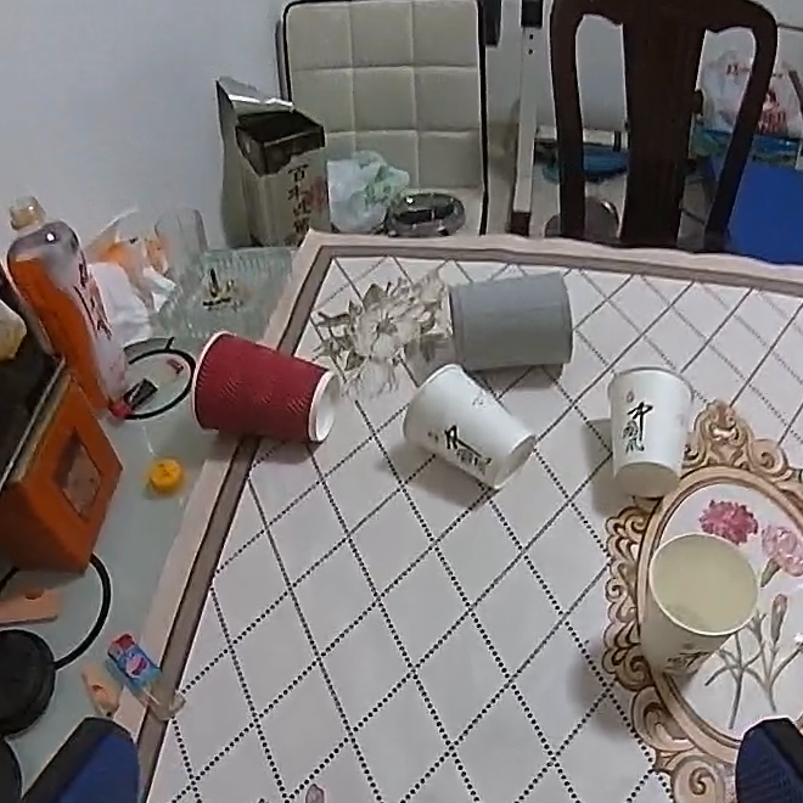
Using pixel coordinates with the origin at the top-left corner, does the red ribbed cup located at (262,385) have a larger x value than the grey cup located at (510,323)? no
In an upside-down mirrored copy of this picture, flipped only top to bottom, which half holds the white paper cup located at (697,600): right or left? right
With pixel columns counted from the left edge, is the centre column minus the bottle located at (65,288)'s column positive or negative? positive
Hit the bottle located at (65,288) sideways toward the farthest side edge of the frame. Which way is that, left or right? right
